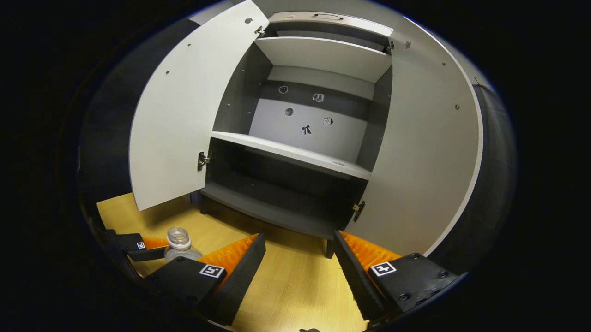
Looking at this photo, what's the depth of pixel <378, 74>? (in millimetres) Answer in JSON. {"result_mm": 400}
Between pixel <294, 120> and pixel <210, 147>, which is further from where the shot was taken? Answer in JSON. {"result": "pixel <294, 120>"}
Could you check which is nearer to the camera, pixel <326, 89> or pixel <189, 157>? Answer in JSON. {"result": "pixel <189, 157>"}
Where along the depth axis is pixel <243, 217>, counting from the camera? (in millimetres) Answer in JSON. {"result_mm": 553}
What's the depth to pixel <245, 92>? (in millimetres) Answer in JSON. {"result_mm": 474}
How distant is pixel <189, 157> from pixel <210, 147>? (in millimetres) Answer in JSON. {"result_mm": 93}
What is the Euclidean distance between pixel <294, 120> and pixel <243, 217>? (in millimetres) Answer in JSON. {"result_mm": 510}
